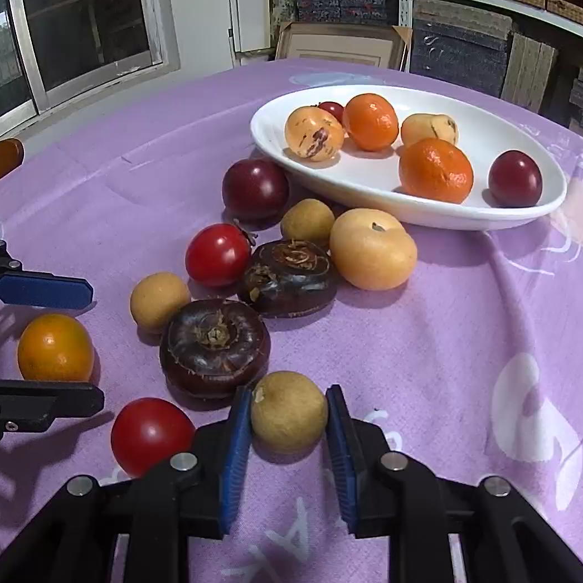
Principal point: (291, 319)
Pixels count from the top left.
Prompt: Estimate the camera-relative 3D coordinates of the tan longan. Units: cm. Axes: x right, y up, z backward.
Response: 0.1, -3.1, -10.6

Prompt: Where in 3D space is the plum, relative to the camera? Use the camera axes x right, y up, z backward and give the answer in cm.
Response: -1.8, 7.2, -18.8

